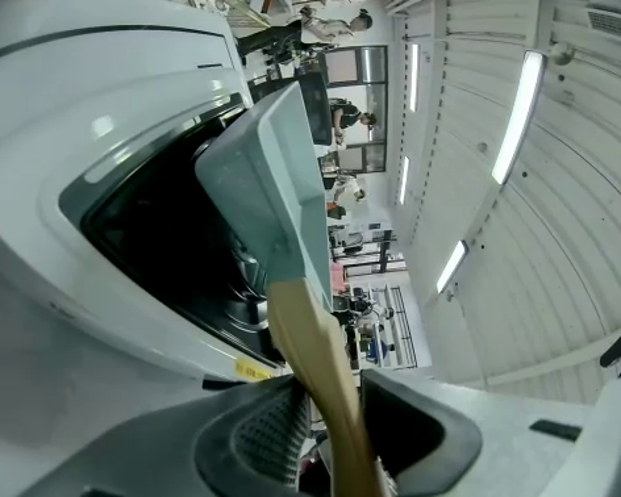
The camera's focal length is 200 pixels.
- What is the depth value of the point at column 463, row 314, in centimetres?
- It's roughly 266.3 cm from the lens.
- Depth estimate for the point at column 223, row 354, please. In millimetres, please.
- Estimated at 144 mm.
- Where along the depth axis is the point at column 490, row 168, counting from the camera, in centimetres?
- It's roughly 189.0 cm from the lens.
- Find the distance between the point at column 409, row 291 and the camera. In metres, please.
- Maybe 4.040 m.
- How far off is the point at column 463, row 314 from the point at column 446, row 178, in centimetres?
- Looks like 247.1 cm.
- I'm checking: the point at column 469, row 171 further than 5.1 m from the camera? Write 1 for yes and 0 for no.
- 0
